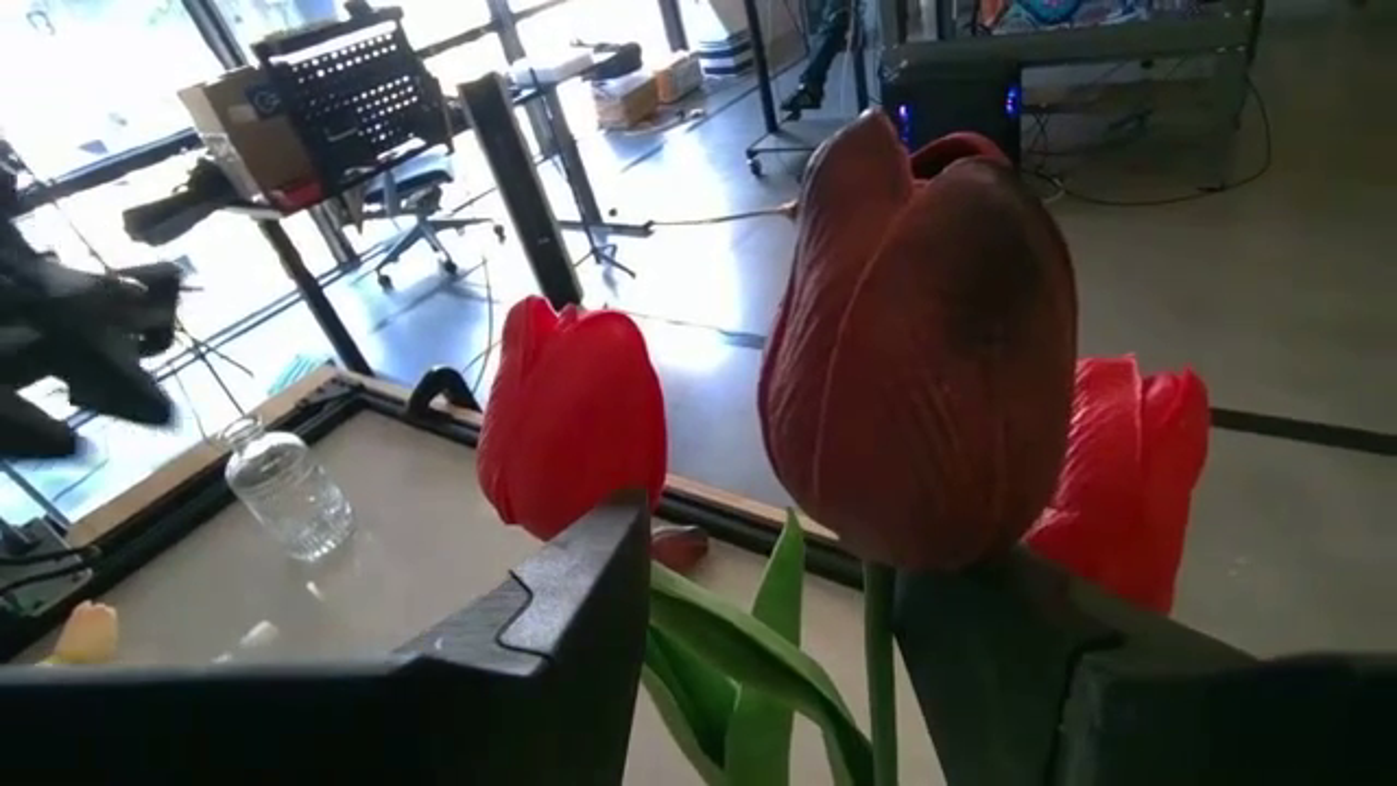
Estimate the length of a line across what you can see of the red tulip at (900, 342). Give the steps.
Real span ≈ 3.1 cm
Endpoints: (778, 315), (1070, 380)
Span in the image = √((1070 - 778)² + (380 - 315)²) = 299 px
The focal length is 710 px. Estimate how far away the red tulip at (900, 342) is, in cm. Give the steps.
Distance = focal length × real span / span in the image = 710 × 3.1 / 299 = 7.4 cm
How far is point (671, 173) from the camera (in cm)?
394.1
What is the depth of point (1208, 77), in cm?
265.6
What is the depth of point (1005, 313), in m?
0.070
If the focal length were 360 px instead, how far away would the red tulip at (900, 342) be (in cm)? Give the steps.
Distance = focal length × real span / span in the image = 360 × 3.1 / 299 = 3.7 cm
